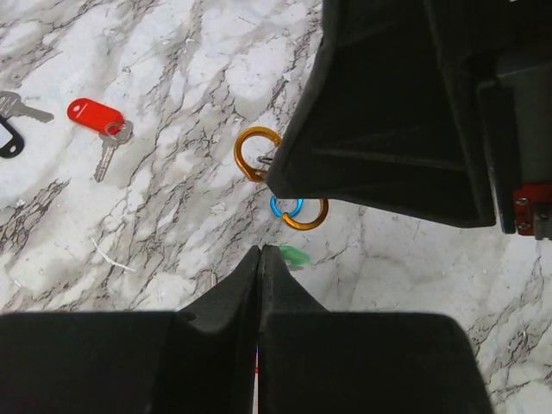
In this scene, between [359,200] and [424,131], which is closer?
[424,131]

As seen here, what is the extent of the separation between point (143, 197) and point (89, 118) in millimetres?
81

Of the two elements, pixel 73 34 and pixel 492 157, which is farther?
pixel 73 34

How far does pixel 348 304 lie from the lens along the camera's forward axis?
8.87 inches

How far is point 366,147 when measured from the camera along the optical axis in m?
0.10

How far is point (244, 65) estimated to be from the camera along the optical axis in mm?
278

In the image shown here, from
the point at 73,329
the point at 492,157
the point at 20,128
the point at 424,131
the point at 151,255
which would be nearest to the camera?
the point at 73,329

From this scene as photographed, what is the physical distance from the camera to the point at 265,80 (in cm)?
27.3

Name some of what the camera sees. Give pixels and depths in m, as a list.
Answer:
- green-tagged key [295,256]: 0.233 m

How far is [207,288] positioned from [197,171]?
0.284ft

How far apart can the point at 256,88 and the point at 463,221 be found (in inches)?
8.58

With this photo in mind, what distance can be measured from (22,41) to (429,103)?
350 millimetres

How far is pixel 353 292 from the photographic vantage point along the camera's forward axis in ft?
0.75

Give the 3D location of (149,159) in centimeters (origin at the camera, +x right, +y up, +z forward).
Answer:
(-9.8, 3.9, 25.6)

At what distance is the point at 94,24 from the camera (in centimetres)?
29.1

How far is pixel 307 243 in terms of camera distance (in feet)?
0.78

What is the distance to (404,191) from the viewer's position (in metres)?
0.11

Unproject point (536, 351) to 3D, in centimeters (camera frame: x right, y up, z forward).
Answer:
(16.6, -9.0, 21.6)
